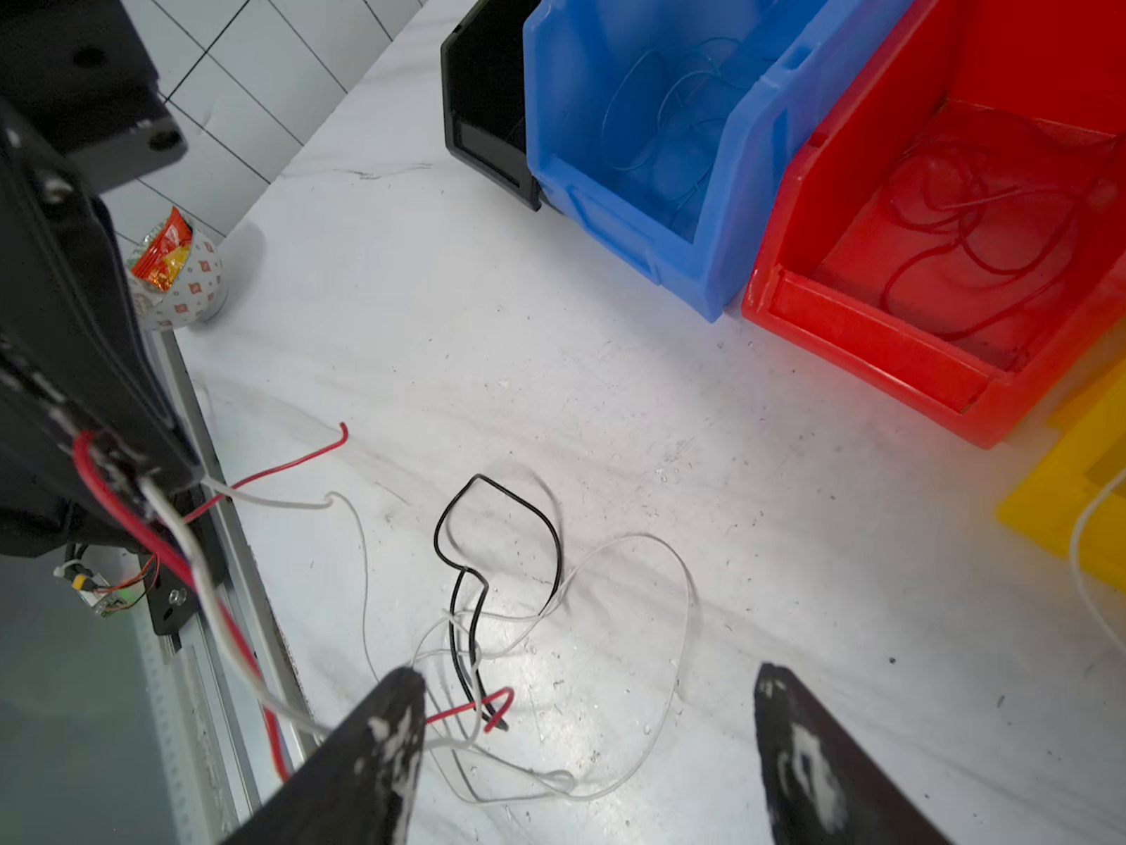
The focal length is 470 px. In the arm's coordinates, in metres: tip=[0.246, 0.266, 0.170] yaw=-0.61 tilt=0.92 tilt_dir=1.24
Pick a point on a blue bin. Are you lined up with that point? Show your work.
Blue bin: pixel (680, 95)
Going straight down, the gripper lands at: (697, 664)
Error right in the image ≈ 0.020 m (measured parallel to the ground, though from here the point appears left of the landing spot)
Error up in the image ≈ 0.335 m
Image right, in the arm's axes = (cos(yaw), sin(yaw)) = (cos(-0.61), sin(-0.61)) = (0.820, -0.573)
Image up, in the arm's axes = (-sin(yaw), cos(yaw)) = (0.573, 0.820)
Move = error right × image right + error up × image up = 0.020 × (0.820, -0.573) + 0.335 × (0.573, 0.820) = (0.208, 0.263) m
Target = tip + move = (0.246, 0.266) + (0.208, 0.263) = (0.454, 0.529) m
Distance to move = √(0.208² + 0.263²) = 0.335 m
Lined up (within 0.02 m)? 0.335 ≥ 0.02, so no
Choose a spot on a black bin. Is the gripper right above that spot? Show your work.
Black bin: pixel (483, 48)
Going straight down, the gripper lands at: (697, 664)
Error right in the image ≈ -0.116 m
Error up in the image ≈ 0.389 m
Image right, in the arm's axes = (cos(yaw), sin(yaw)) = (cos(-0.61), sin(-0.61)) = (0.820, -0.573)
Image up, in the arm's axes = (-sin(yaw), cos(yaw)) = (0.573, 0.820)
Move = error right × image right + error up × image up = -0.116 × (0.820, -0.573) + 0.389 × (0.573, 0.820) = (0.128, 0.385) m
Target = tip + move = (0.246, 0.266) + (0.128, 0.385) = (0.374, 0.651) m
Distance to move = √(0.128² + 0.385²) = 0.406 m
Lined up (within 0.02 m)? 0.406 ≥ 0.02, so no
